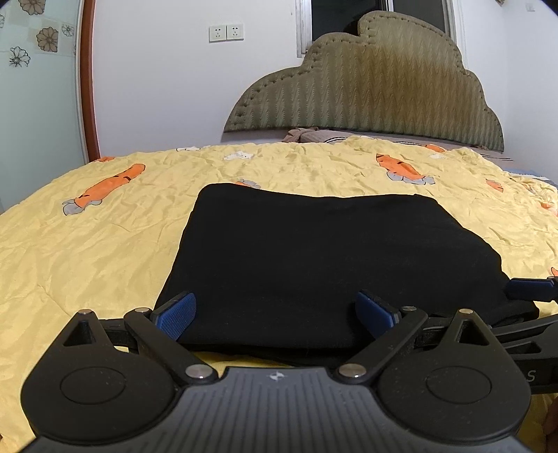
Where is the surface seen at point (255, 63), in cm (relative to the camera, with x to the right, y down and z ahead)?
(-11.1, -88.2, 114.4)

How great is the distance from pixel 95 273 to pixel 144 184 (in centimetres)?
22.3

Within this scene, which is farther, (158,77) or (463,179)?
(158,77)

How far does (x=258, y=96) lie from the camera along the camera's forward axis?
47.08 inches

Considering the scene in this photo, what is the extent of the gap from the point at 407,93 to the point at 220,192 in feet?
5.129

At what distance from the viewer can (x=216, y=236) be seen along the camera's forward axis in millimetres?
197

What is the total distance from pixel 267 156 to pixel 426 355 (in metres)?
0.527

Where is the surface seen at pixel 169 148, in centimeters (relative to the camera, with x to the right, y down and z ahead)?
(-58.2, -46.5, 128.6)

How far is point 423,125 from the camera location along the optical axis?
1.394 metres

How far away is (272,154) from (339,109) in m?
0.949

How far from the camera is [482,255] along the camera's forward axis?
201mm

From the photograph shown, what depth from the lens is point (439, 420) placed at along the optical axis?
0.038m

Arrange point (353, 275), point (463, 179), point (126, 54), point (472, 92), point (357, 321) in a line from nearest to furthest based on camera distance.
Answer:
point (357, 321) < point (353, 275) < point (463, 179) < point (126, 54) < point (472, 92)

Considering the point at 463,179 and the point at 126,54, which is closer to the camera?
the point at 463,179

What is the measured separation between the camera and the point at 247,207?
228 mm

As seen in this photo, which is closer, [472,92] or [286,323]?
[286,323]

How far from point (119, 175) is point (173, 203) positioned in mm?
223

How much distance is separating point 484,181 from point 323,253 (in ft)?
1.894

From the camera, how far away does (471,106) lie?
4.458 ft

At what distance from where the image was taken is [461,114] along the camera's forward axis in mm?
1383

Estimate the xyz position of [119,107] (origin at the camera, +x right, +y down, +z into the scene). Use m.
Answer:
(-0.857, -0.691, 1.121)

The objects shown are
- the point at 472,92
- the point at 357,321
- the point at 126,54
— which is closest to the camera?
the point at 357,321

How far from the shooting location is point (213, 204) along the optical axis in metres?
0.224
